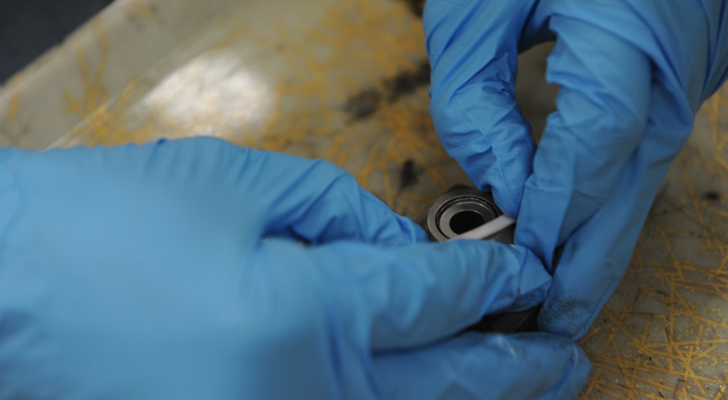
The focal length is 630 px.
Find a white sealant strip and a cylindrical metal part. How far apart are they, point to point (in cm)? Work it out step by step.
White sealant strip: pixel (487, 228), depth: about 15.6 cm
Cylindrical metal part: pixel (461, 221), depth: about 16.8 cm
Gap in the image plane: about 0.5 cm
Depth gap = 16.8 - 15.6 = 1.2 cm
Distance = sqrt(gap in the image plane^2 + depth gap^2) = sqrt(0.5^2 + 1.2^2) = 1.3 cm
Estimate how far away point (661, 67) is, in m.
0.14
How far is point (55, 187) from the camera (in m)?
0.13
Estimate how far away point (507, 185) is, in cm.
15.3
